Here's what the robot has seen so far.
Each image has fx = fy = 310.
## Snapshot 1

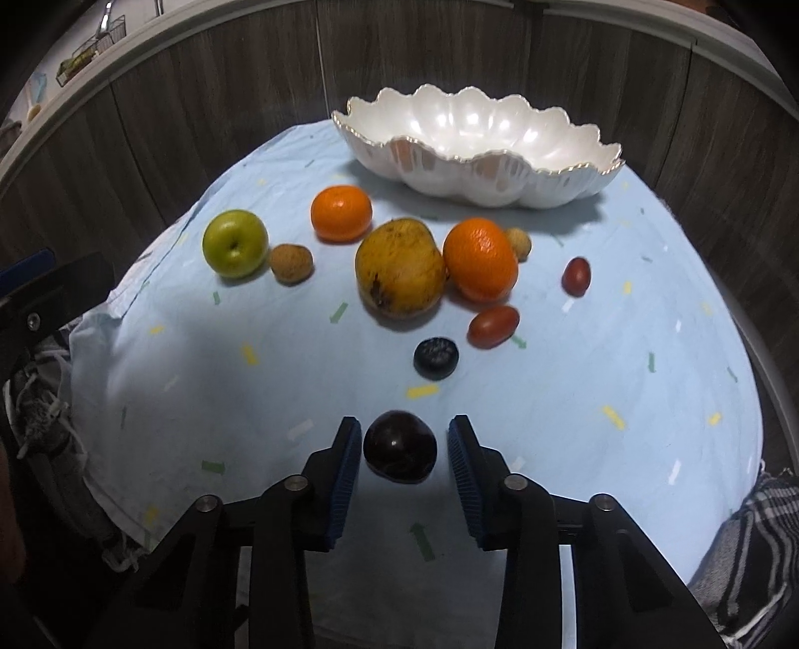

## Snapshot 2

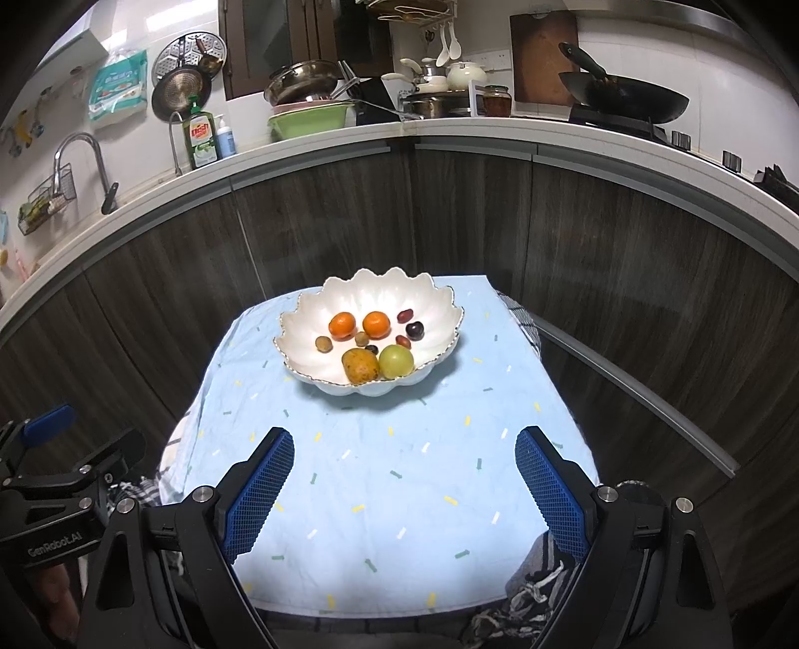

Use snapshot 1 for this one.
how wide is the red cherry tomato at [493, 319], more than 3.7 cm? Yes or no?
No
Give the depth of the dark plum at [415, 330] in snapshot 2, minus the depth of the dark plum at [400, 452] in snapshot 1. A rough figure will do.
38 cm
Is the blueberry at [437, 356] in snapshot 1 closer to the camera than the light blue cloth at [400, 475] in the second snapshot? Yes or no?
Yes
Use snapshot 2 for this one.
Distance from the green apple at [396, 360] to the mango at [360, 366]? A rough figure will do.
5 cm
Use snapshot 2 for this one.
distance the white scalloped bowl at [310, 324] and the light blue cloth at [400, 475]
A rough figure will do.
30 cm
